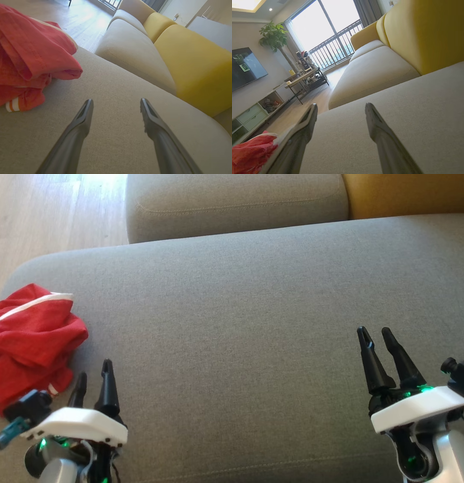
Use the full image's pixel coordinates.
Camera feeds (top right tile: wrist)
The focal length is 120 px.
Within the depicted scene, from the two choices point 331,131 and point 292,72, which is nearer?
point 331,131

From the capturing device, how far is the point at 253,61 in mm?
2603

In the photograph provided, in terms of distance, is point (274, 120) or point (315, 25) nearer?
point (274, 120)

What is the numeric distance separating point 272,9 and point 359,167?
452.1cm

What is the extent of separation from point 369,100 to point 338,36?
3892mm

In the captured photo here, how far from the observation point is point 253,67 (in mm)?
2548

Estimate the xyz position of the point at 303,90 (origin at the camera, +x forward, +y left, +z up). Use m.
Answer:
(3.356, 1.292, -0.107)

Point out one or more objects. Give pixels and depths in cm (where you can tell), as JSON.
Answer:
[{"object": "garment", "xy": [250, 152], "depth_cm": 35.0}, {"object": "side table", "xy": [305, 80]}, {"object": "low cabinet", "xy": [243, 120], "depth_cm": 175.0}, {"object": "plant", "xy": [274, 36], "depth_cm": 311.5}]

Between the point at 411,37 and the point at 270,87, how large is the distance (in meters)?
3.135

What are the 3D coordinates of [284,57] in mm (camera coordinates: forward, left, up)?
(3638, 1978, 915)

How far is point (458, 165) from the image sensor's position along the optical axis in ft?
0.564

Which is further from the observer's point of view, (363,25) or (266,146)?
(363,25)

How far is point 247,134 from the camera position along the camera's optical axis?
174.2 cm

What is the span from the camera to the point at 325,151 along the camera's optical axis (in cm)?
31.5

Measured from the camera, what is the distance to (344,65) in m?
3.988

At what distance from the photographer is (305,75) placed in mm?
2305

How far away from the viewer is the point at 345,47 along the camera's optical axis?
4.065 metres

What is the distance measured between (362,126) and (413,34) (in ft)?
1.654
